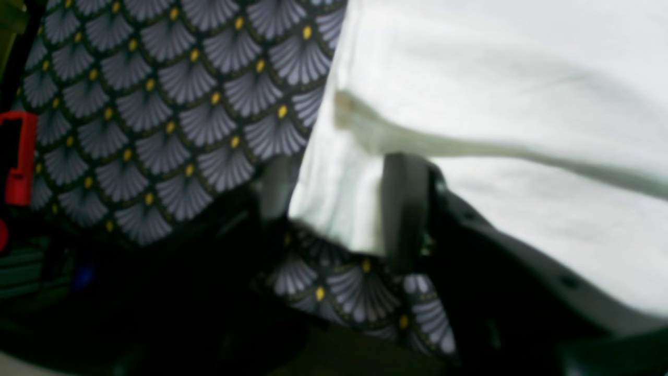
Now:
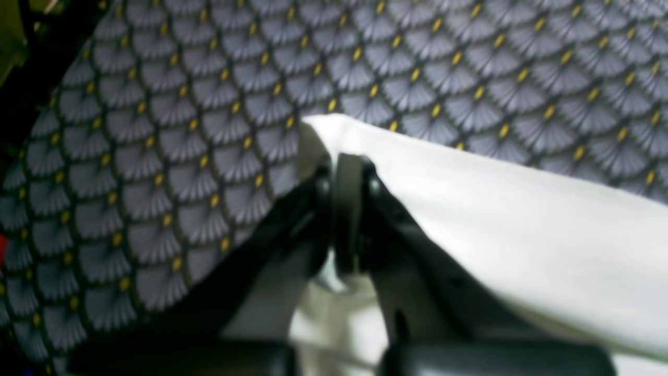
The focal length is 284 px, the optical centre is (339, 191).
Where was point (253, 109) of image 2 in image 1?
out of view
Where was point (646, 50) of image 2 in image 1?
out of view
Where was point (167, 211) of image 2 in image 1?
[197, 45]
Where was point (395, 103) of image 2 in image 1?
out of view
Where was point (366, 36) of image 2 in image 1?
out of view
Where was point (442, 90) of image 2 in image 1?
out of view
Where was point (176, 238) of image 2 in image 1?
[212, 69]
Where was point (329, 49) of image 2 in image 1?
out of view
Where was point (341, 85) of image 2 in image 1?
out of view
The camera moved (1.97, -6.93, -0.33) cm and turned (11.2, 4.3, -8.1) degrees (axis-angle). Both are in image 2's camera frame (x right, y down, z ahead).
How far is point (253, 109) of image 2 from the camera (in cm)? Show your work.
Match in image 1: out of view, so can't triangulate
Depth: about 17.4 cm
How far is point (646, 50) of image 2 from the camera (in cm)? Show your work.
Match in image 1: out of view, so can't triangulate
Depth: about 16.1 cm
